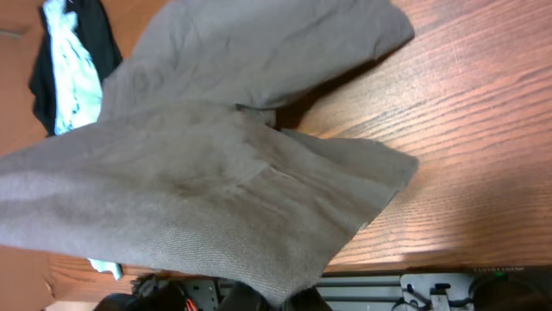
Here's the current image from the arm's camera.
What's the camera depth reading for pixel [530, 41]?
29.6 cm

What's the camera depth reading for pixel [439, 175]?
34.0 cm

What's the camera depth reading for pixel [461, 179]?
33.0 cm

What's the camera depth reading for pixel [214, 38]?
47.7 cm

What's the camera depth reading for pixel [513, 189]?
30.7 cm

